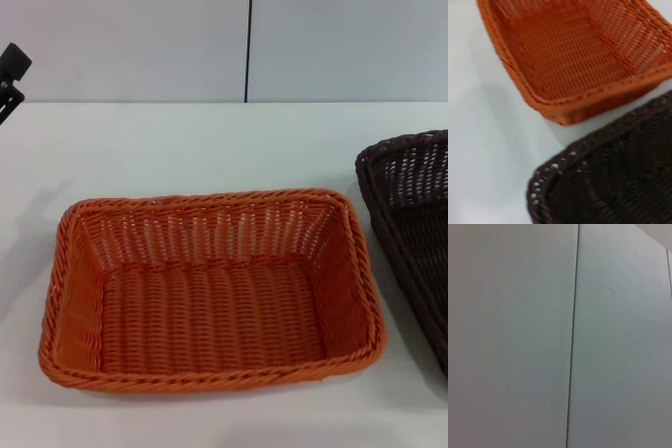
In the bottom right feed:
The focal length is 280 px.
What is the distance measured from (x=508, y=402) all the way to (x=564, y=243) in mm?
380

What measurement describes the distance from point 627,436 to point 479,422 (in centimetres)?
33.3

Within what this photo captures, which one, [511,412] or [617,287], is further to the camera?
[617,287]

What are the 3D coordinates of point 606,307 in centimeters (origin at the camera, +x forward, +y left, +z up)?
(68.5, -11.2, 6.9)

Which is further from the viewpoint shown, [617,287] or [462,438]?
[617,287]

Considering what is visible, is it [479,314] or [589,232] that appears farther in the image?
[589,232]

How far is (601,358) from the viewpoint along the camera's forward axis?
0.62 metres

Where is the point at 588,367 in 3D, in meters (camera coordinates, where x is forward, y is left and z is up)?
(0.592, -0.058, -0.064)

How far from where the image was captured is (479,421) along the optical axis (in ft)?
1.37

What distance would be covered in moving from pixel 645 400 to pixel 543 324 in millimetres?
320

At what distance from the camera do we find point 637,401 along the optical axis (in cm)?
66.3

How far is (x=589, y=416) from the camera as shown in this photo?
558 millimetres

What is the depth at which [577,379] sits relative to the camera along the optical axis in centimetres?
56.4

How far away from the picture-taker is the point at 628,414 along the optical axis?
2.071 feet

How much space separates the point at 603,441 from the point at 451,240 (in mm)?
461

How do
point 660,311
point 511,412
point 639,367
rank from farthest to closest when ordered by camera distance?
point 660,311 → point 639,367 → point 511,412

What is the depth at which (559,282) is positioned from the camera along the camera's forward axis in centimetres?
60.3

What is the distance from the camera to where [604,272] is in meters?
0.72

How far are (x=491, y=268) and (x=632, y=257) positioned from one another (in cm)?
46.8

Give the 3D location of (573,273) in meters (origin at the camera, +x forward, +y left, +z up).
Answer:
(0.640, -0.031, 0.140)

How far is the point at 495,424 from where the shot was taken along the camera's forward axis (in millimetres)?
432

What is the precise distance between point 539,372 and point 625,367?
0.819ft

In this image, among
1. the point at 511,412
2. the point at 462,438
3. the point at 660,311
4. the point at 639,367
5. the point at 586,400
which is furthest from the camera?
the point at 660,311
